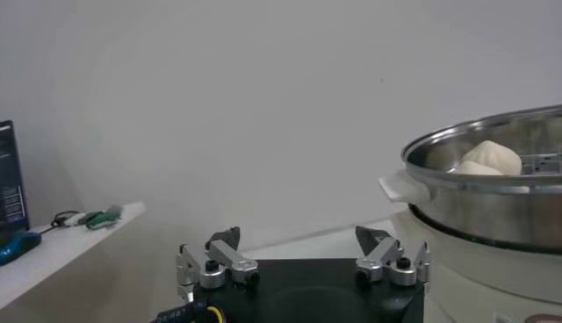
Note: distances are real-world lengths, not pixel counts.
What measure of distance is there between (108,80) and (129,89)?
4.9cm

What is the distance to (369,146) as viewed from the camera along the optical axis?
0.661 meters

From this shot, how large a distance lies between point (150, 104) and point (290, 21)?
35.5cm

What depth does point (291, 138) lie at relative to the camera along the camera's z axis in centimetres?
66.0

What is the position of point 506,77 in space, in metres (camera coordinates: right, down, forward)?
(0.481, -0.183, 0.614)

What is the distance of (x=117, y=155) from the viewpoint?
26.59 inches

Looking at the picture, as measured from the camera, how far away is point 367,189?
68.6 cm

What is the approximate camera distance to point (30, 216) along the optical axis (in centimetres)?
70.9

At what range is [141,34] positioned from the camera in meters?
0.611

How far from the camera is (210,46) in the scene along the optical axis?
61.4 centimetres

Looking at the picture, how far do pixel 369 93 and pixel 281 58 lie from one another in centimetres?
20.6

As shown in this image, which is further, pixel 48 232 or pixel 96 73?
pixel 96 73

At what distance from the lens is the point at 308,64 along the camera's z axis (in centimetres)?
62.0

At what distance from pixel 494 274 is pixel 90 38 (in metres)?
0.800

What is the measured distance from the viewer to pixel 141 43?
61.5 cm

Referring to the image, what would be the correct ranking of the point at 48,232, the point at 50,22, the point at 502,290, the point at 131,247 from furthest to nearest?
the point at 131,247, the point at 50,22, the point at 48,232, the point at 502,290

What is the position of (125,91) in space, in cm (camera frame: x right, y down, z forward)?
(-35.1, -15.8, 64.0)

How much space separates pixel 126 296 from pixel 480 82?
101.0 centimetres

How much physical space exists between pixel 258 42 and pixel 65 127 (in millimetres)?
487

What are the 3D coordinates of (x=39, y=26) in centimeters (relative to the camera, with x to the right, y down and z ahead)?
(-52.0, -29.1, 61.2)

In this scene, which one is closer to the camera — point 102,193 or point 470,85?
point 470,85

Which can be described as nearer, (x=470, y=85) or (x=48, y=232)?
(x=48, y=232)

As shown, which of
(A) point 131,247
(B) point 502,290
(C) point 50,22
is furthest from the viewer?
(A) point 131,247
